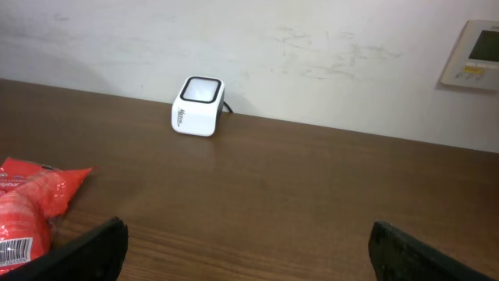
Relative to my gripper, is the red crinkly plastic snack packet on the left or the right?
left
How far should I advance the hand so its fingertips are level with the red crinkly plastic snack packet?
approximately 160 millimetres
